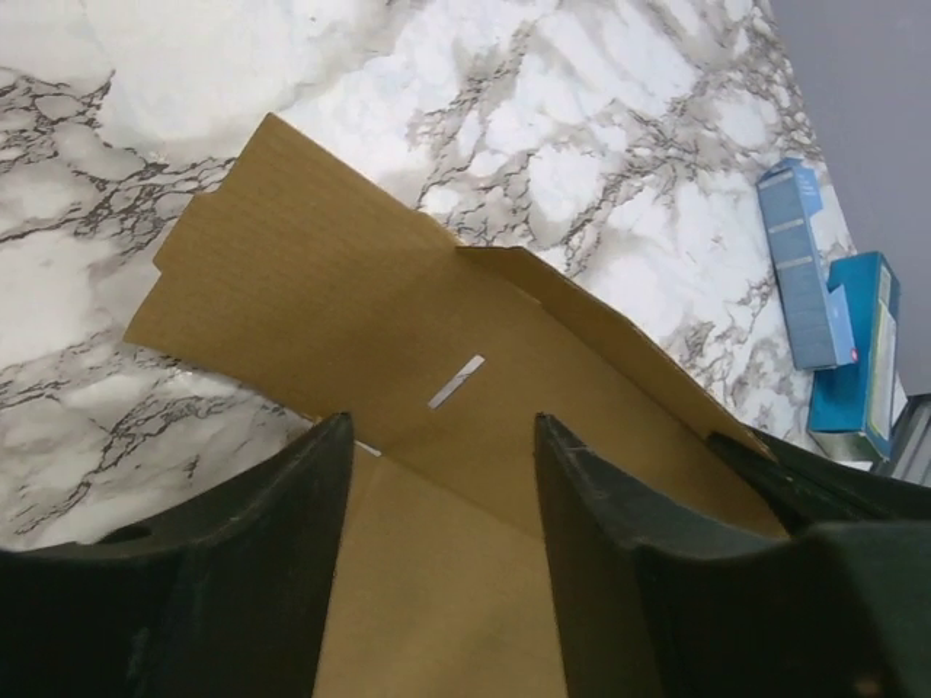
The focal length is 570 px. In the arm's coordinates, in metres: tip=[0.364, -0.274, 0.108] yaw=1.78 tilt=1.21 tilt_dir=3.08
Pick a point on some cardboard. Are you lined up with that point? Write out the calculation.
Cardboard: at (306, 287)
Where the gripper would land if lowered straight down: (322, 450)
Error right in the picture: about -0.025 m
Error up in the picture: about 0.047 m
Picture right, in the arm's axes = (cos(yaw), sin(yaw)) = (cos(1.78), sin(1.78)) = (-0.208, 0.978)
Picture up, in the arm's axes = (-sin(yaw), cos(yaw)) = (-0.978, -0.208)
Move = error right * picture right + error up * picture up = -0.025 * (-0.208, 0.978) + 0.047 * (-0.978, -0.208) = (-0.041, -0.034) m
Target = tip + move = (0.364, -0.274) + (-0.041, -0.034) = (0.323, -0.308) m
Distance to move = sqrt((-0.041)^2 + (-0.034)^2) = 0.053 m
Lined up (within 0.02 m)? 0.053 >= 0.02, so no
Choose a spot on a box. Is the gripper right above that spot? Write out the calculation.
Box: at (790, 197)
Where the gripper would land if lowered straight down: (322, 450)
Error right in the picture: about 0.357 m
Error up in the picture: about 0.210 m
Picture right, in the arm's axes = (cos(yaw), sin(yaw)) = (cos(1.78), sin(1.78)) = (-0.208, 0.978)
Picture up, in the arm's axes = (-sin(yaw), cos(yaw)) = (-0.978, -0.208)
Move = error right * picture right + error up * picture up = 0.357 * (-0.208, 0.978) + 0.210 * (-0.978, -0.208) = (-0.280, 0.305) m
Target = tip + move = (0.364, -0.274) + (-0.280, 0.305) = (0.084, 0.031) m
Distance to move = sqrt((-0.280)^2 + 0.305^2) = 0.414 m
Lined up (within 0.02 m)? 0.414 >= 0.02, so no
